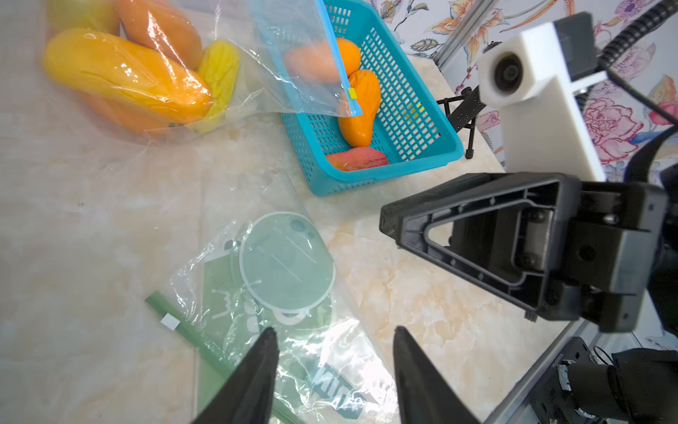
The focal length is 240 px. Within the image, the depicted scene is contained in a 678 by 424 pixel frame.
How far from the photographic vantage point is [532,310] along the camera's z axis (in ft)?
0.38

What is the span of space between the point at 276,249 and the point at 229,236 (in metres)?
0.06

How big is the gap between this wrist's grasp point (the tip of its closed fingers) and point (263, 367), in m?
0.03

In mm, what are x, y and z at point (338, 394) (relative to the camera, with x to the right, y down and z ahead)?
(3, 188, 254)

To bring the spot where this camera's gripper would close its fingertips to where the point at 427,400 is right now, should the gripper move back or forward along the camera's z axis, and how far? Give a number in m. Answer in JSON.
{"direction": "back", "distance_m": 0.033}

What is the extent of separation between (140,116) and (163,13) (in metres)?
0.09

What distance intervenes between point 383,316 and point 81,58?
377 mm

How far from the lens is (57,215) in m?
0.22

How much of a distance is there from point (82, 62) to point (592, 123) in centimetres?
85.2

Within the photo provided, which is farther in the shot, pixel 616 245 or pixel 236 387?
pixel 616 245

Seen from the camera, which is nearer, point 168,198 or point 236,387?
point 236,387

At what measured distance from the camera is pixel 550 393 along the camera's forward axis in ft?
1.16

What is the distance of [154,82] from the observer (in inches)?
8.11

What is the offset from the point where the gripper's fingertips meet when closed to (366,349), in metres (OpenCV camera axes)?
(0.037, 0.111, 0.191)

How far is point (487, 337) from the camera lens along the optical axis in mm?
367

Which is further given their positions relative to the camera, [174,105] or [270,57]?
[270,57]

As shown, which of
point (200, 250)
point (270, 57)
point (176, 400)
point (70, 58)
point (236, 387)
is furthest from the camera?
point (270, 57)

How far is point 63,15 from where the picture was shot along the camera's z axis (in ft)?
0.62

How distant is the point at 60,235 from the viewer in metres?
0.22

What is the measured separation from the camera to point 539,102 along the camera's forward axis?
0.12 metres

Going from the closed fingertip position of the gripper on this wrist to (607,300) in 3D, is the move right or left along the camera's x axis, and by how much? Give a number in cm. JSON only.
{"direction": "right", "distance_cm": 12.2}

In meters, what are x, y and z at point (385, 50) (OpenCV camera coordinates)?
(0.093, -0.277, 0.451)

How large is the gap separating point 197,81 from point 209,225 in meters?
0.14

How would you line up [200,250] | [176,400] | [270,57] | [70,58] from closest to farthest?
[70,58]
[176,400]
[200,250]
[270,57]

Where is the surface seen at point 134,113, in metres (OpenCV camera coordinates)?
(-0.197, -0.084, 0.231)

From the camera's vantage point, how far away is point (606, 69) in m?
0.12

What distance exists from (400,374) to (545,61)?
14.3cm
